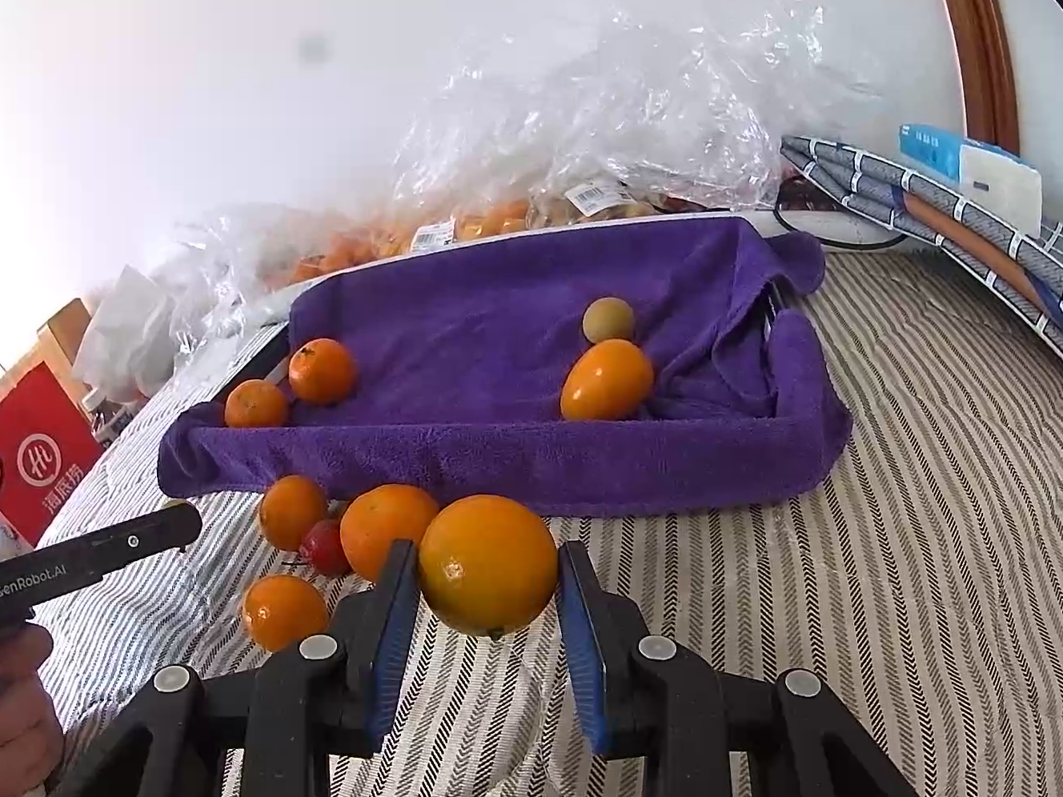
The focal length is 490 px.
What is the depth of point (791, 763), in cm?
4.7
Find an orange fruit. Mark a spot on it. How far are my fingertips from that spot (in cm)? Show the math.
Where the fingertips would meet: at (490, 564), depth ≈ 12.9 cm
Orange fruit: at (488, 557), depth ≈ 10.1 cm
Ahead = object depth − fingertip depth = 10.1 − 12.9 = -2.8 cm
Right of the fingertips ≈ -0.1 cm
Down from the fingertips ≈ -1.0 cm
Total distance = √(ahead² + right² + down²) = √((-2.8)² + (-0.1)² + (-1.0)²) = 3.0 cm
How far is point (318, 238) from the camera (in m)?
0.493
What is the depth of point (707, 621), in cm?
13.3
